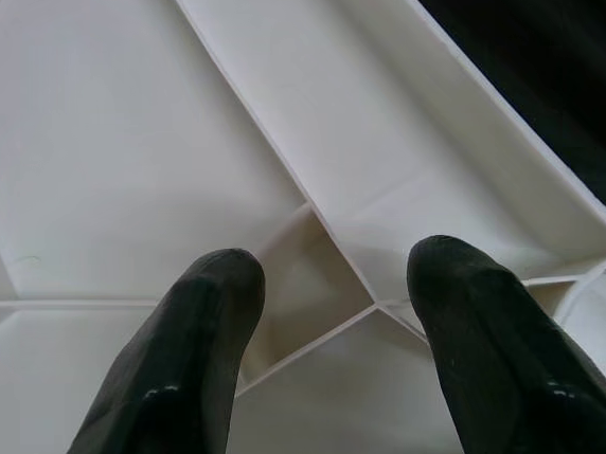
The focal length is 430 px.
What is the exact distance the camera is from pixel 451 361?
79 mm

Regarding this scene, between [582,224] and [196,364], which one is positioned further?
[582,224]

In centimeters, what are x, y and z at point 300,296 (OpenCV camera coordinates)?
(-0.1, 2.3, 14.0)

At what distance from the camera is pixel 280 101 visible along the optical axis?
0.499 feet

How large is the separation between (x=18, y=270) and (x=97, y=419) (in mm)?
154

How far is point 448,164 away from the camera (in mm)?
137

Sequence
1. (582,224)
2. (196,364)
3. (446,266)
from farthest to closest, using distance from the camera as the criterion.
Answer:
(582,224) > (446,266) > (196,364)

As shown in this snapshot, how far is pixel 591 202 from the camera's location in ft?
0.334

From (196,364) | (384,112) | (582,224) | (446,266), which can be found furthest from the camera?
(384,112)

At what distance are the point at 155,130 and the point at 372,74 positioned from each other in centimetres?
8.5

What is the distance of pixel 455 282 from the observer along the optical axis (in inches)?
3.04

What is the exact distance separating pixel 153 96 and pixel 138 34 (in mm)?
32

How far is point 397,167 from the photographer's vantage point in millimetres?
141

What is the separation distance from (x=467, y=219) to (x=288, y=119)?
6.7 centimetres

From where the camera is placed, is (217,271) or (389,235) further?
(389,235)

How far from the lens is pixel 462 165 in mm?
136

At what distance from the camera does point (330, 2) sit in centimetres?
15.6

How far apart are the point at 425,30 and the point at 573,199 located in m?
0.063

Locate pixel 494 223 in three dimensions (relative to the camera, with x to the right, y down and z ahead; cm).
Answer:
(5.6, -0.1, 12.8)

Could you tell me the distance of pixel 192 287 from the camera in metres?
0.070

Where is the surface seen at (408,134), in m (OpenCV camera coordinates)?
(0.035, -0.030, 0.143)
